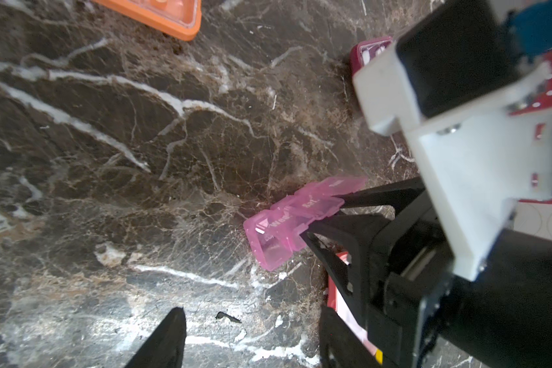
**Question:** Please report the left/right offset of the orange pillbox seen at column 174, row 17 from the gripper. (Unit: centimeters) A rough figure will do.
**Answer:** The off-center distance of the orange pillbox seen at column 174, row 17 from the gripper centerline is 5cm left.

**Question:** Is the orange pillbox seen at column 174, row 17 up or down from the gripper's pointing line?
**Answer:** For pointing at the orange pillbox seen at column 174, row 17, the required vertical shift in the end effector's frame is up.

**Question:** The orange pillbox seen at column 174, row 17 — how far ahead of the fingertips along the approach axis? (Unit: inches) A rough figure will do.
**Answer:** The forward distance from the fingertips along the approach axis to the orange pillbox seen at column 174, row 17 is 4in.

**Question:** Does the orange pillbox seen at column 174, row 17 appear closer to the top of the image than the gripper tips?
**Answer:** Yes.

